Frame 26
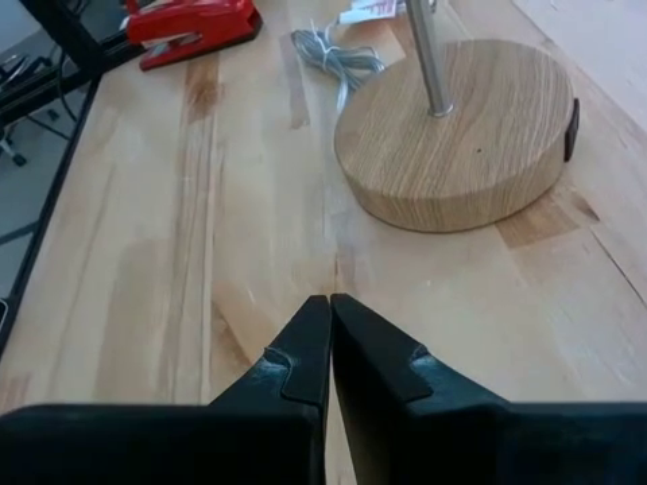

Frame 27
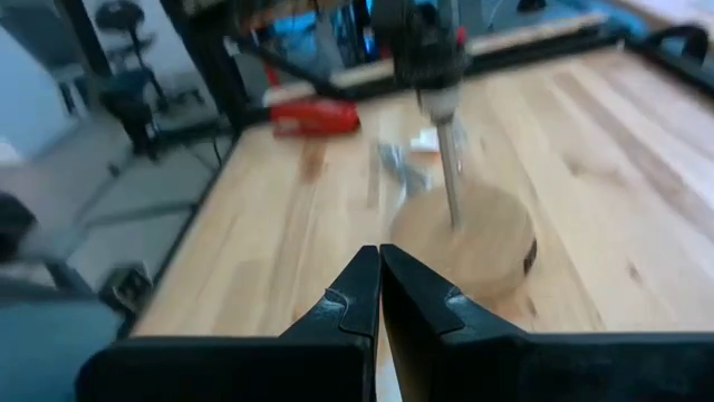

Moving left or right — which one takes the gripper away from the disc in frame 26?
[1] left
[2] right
[1]
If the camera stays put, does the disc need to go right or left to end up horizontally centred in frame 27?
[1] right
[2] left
[2]
